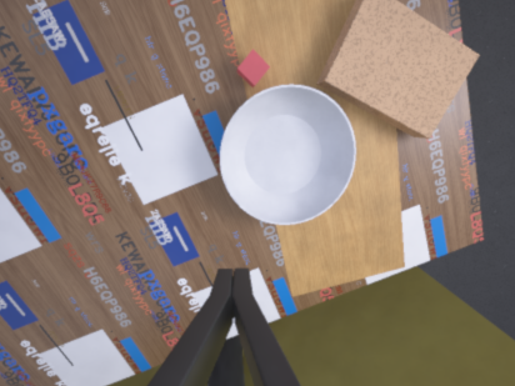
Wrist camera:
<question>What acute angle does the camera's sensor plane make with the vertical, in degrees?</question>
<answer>75</answer>
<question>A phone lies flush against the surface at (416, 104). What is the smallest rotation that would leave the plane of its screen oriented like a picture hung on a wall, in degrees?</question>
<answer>90</answer>
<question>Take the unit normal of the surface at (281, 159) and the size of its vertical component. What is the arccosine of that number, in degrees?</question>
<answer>0</answer>
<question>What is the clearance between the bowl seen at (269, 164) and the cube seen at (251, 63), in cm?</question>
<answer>1.4</answer>
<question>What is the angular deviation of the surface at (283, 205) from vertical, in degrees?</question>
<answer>51</answer>
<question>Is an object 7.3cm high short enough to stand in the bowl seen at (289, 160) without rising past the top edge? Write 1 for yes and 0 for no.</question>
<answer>0</answer>
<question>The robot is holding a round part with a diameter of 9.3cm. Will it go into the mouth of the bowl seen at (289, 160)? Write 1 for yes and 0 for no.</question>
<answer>1</answer>
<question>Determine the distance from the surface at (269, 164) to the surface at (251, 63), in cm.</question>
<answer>13.8</answer>
